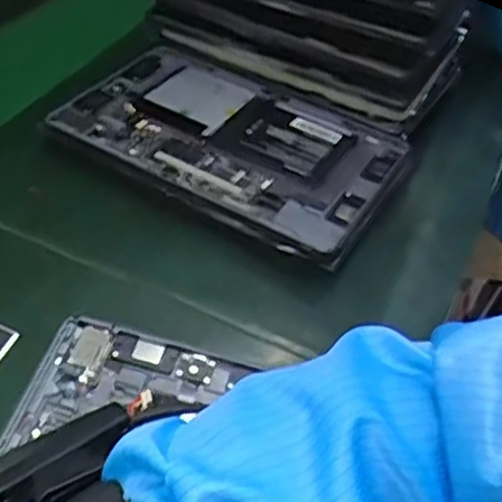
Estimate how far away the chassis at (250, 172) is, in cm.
57.4
